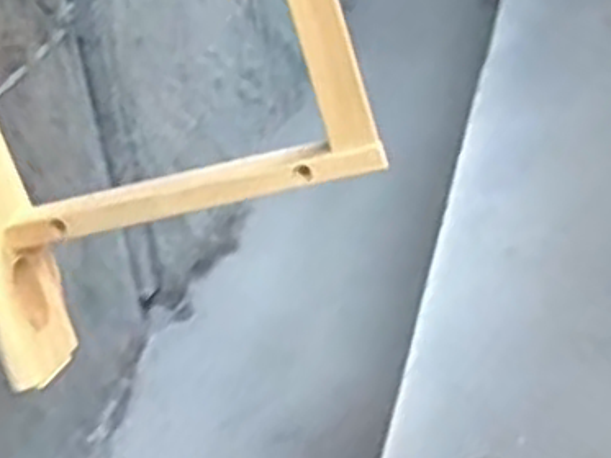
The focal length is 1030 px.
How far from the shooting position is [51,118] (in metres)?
2.410

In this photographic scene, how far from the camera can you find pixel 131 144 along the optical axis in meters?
2.651

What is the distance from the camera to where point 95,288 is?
2.719 meters

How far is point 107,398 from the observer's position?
8.887 feet

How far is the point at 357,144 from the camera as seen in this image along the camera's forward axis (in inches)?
27.70

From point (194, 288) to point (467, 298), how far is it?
3.620 ft

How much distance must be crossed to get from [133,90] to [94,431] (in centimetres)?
86.3

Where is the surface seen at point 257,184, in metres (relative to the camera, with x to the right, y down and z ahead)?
(-0.034, -0.033, 0.733)

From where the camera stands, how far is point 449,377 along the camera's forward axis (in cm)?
205.5

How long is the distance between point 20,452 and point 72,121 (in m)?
0.756

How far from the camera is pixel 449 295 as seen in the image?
81.47 inches

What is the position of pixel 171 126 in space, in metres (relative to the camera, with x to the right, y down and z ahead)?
(-0.374, -0.286, 2.863)

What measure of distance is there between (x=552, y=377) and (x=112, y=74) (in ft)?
4.250

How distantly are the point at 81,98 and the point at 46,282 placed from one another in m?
1.709

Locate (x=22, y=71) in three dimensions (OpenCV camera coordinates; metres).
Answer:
(-0.609, -0.341, 2.203)

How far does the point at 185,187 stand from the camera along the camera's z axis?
28.81 inches

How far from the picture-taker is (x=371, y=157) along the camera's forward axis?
2.319ft
